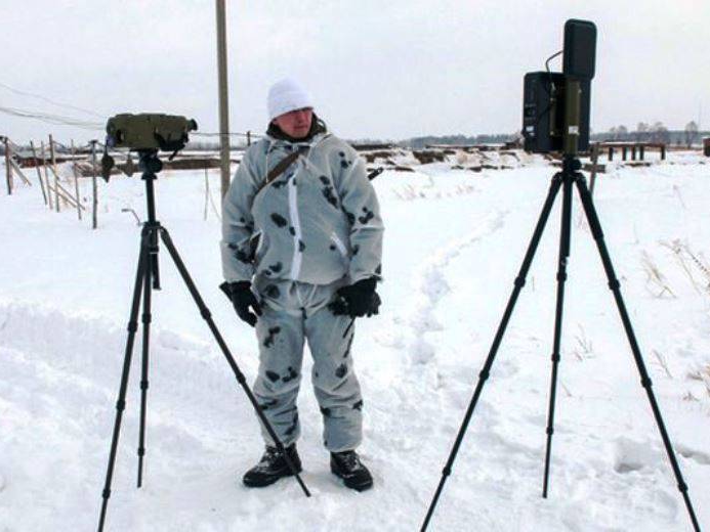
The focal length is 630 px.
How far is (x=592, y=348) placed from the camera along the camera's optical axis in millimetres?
4575

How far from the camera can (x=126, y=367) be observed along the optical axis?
2.62 meters

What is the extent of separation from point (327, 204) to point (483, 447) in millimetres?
1514

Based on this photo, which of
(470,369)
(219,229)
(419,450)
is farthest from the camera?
(219,229)

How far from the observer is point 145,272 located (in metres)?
2.66

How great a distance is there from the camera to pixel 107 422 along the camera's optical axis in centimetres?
354

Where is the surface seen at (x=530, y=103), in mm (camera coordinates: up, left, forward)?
(605, -652, 2374)

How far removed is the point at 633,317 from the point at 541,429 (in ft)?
7.64

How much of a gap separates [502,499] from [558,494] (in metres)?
0.25

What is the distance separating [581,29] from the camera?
7.44ft

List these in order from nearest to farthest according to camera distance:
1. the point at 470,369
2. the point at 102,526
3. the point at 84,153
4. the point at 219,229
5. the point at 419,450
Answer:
the point at 102,526 < the point at 419,450 < the point at 470,369 < the point at 219,229 < the point at 84,153

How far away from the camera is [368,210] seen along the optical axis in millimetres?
2761

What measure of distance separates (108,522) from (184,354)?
170cm

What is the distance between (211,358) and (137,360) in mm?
543

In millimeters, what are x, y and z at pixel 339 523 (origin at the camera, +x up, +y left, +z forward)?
(-1074, 64, 2644)

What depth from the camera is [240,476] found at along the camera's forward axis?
303 cm

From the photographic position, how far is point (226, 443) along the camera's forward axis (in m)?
3.38

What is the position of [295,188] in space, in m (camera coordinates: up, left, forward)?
(0.33, 0.26, 2.73)

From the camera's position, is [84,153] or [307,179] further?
[84,153]

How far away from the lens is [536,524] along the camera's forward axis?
2.63 m

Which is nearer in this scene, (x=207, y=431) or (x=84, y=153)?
(x=207, y=431)

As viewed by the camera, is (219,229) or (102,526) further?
(219,229)

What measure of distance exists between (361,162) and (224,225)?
0.69 meters
